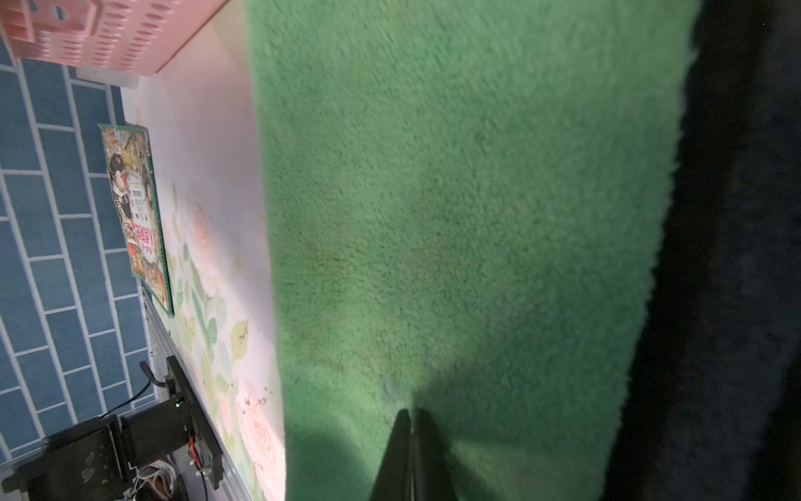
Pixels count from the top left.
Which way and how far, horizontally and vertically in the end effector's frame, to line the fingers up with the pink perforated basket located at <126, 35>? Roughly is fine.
Left: 18 centimeters and up: 13 centimeters.
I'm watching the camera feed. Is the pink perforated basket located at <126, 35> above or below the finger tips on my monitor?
Above.
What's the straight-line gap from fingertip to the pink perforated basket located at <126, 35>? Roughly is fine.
28 centimeters.
